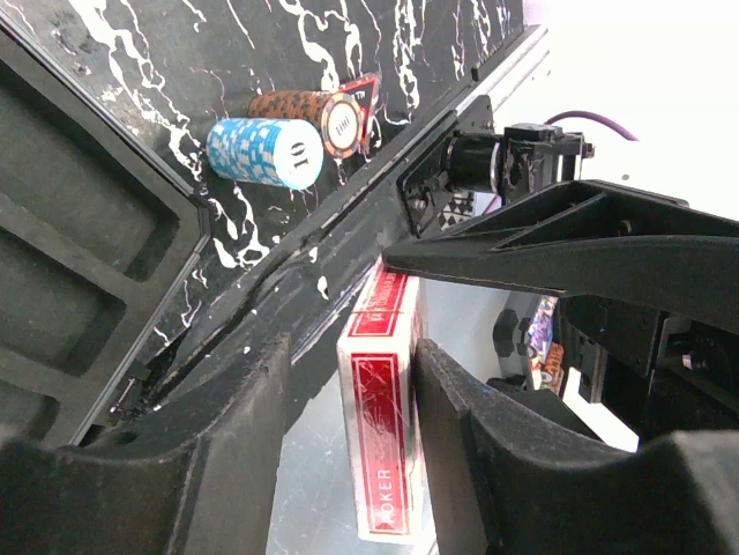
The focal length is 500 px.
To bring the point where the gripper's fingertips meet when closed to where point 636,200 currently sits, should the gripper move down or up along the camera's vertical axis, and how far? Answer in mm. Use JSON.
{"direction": "up", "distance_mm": 43}

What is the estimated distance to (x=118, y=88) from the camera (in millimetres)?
268

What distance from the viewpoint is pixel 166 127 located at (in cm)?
29.4

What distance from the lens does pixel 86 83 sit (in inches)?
10.03

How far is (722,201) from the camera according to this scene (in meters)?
0.42

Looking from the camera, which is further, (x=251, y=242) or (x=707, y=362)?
(x=251, y=242)

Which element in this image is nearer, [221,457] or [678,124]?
[221,457]

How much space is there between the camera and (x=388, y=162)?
0.48 meters

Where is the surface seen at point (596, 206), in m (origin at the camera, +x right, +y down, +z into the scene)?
(0.076, -0.024, 0.170)

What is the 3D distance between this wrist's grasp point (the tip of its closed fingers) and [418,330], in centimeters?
2.4

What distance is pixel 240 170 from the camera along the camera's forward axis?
30.4 cm

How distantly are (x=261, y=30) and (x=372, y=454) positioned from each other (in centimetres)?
30.1

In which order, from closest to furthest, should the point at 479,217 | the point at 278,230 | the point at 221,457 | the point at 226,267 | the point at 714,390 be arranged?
1. the point at 221,457
2. the point at 714,390
3. the point at 479,217
4. the point at 226,267
5. the point at 278,230

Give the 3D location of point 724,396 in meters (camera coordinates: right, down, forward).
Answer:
(0.106, 0.035, 0.149)

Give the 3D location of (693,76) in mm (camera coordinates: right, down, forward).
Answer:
(408, -252, 635)

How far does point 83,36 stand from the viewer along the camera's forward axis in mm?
249

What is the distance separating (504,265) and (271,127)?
0.18 m

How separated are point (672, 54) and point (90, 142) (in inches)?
27.05

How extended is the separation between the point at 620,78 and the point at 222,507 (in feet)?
2.54

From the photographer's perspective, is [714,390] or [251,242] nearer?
[714,390]

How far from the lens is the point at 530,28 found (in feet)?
2.22

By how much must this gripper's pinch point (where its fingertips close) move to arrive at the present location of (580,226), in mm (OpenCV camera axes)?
(78, -37, 22)

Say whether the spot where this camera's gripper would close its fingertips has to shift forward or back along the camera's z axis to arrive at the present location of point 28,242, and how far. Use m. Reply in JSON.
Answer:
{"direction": "forward", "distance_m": 0.051}

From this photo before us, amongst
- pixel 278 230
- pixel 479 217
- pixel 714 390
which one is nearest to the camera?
pixel 714 390

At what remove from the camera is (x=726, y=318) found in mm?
119

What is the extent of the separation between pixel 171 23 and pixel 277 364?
25.2 centimetres

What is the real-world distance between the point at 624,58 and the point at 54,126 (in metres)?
0.69
